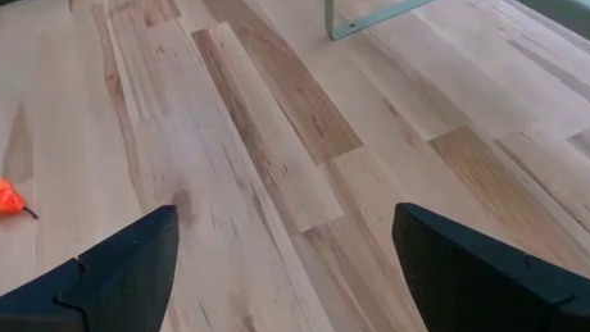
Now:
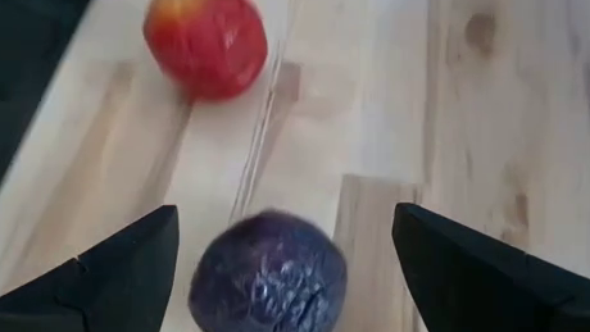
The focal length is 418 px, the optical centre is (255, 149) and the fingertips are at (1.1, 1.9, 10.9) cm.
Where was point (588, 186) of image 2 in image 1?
[283, 284]
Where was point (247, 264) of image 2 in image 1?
out of view
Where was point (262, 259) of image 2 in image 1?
out of view
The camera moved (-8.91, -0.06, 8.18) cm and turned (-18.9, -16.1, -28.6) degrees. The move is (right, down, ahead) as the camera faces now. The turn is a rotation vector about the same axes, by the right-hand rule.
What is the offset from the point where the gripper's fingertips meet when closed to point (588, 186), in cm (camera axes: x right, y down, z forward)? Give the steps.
Match in image 1: (283, 284)
Lens distortion: small
Without the rotation = (283, 284) rotated by (18.9, 16.1, 28.6) degrees = (362, 175)
Disparity in x = 362 - 588 = -226 px
Pixels from centre = 362 - 255 = 107 px
Depth = (focal length × move right - pixels from centre × move ahead) / disparity = (418 × (-8.91) - 107 × 8.18) / (-226) = (-3724.38 - 875.26) / (-226) = -4599.64 / (-226) = 20.4 cm
Right of the camera ≈ 16.4 cm
Down from the camera ≈ 1.9 cm
Offset = (right, down, depth) - fingertips = (16.4, 1.9, 20.4) - (1.1, 1.9, 10.9) = (15.3, 0.0, 9.5) cm
Would the fingertips close on that exact spot? no
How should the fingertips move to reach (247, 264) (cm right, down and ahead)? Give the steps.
Match in image 1: out of view, so can't triangulate
Estimated depth ≈ 15.0 cm
Right of the camera = (x - centre x) × depth / focal length = (247 - 255) × 15.0 / 418 = -0.3 cm
Down from the camera = (y - centre y) × depth / focal length = (264 - 149) × 15.0 / 418 = 4.1 cm
Offset = (right, down, depth) - fingertips = (-0.3, 4.1, 15.0) - (1.1, 1.9, 10.9) = (-1.4, 2.2, 4.1) cm
Would the fingertips close on that exact spot? no
